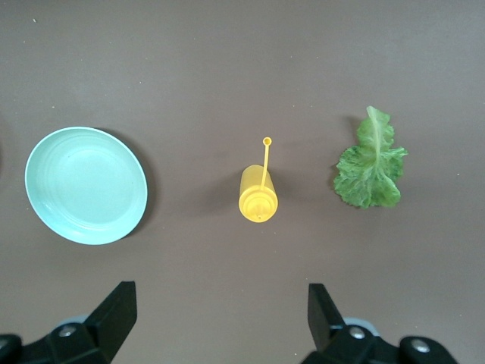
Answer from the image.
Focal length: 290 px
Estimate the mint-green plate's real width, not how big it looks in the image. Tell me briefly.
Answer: The true width of the mint-green plate is 19.7 centimeters.
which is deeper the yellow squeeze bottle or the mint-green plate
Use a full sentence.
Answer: Comparing how far the yellow squeeze bottle and the mint-green plate are from the camera, the farther is the mint-green plate.
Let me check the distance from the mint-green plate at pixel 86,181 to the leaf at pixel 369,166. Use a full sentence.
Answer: The 3D distance between the mint-green plate at pixel 86,181 and the leaf at pixel 369,166 comes to 46.7 centimeters.
